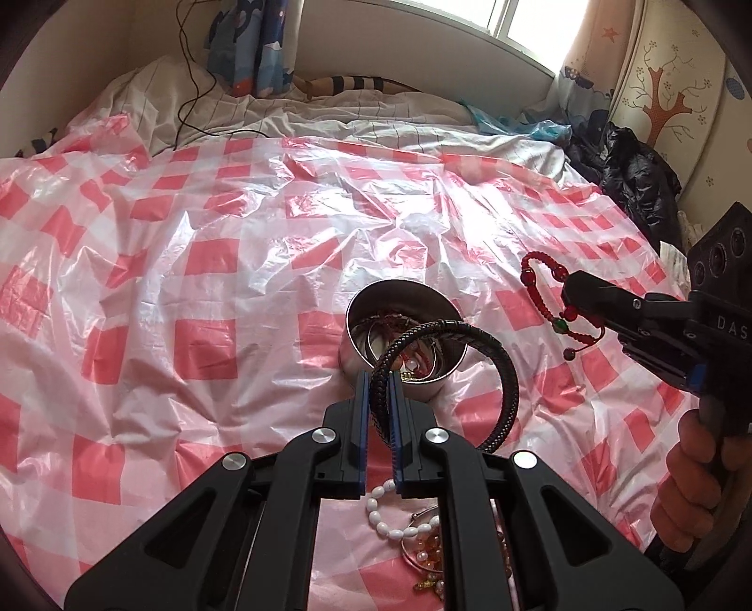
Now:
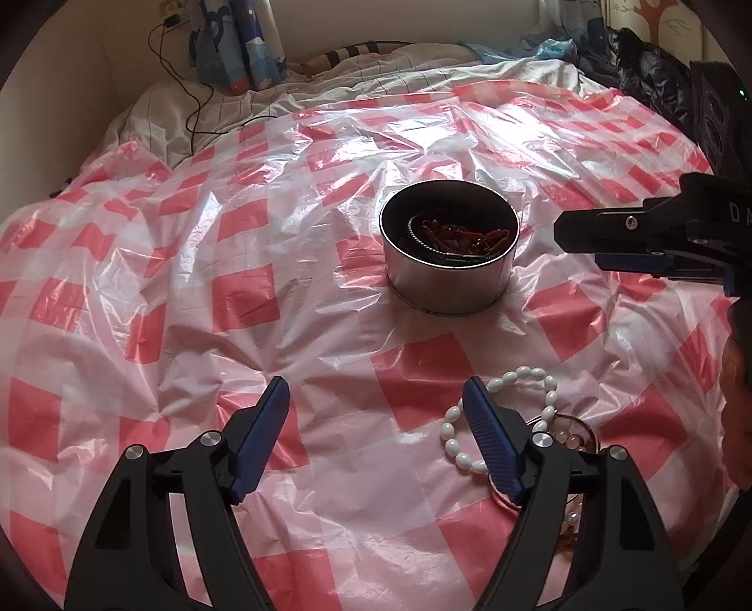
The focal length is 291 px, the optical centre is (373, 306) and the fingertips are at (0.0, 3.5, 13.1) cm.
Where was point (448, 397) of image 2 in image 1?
[376, 478]
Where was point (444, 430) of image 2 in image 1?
[369, 504]
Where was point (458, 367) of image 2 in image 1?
[387, 455]
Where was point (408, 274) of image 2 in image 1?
[358, 365]
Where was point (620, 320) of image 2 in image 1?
[533, 429]
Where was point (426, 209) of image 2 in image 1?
[387, 310]
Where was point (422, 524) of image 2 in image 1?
[347, 571]
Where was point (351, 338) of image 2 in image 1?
[300, 414]
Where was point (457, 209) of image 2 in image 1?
[414, 317]
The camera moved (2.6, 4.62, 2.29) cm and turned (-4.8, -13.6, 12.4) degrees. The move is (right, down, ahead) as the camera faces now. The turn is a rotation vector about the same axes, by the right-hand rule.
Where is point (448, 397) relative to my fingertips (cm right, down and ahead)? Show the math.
In image 1: (376, 478)
Lens distortion: too large to triangulate
Estimated depth ≈ 15.7 cm
Right of the camera ≈ 4.3 cm
Down from the camera ≈ 5.2 cm
From the fingertips = (right, down, depth) - fingertips = (4.3, 5.2, 15.7) - (0.0, 3.5, 13.1) = (4.3, 1.7, 2.6) cm
Between the fingers? no
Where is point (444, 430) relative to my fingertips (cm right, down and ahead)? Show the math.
In image 1: (369, 504)
Lens distortion: too large to triangulate
Estimated depth ≈ 14.7 cm
Right of the camera ≈ 3.9 cm
Down from the camera ≈ 6.9 cm
From the fingertips = (right, down, depth) - fingertips = (3.9, 6.9, 14.7) - (0.0, 3.5, 13.1) = (3.9, 3.4, 1.6) cm
Between the fingers? no
